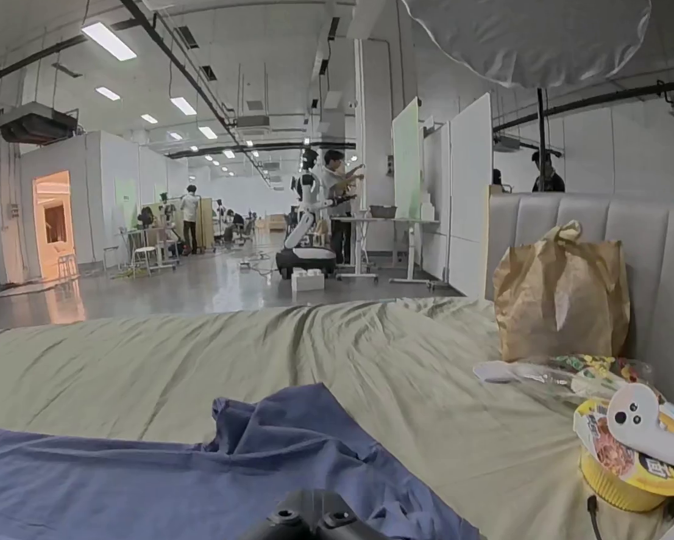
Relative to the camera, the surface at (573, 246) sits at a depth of 56cm.
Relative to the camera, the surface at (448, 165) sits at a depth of 343cm.
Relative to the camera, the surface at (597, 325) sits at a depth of 50cm.
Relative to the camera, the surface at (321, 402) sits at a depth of 42cm.
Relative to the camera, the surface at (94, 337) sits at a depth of 76cm.
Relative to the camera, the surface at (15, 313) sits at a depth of 328cm.
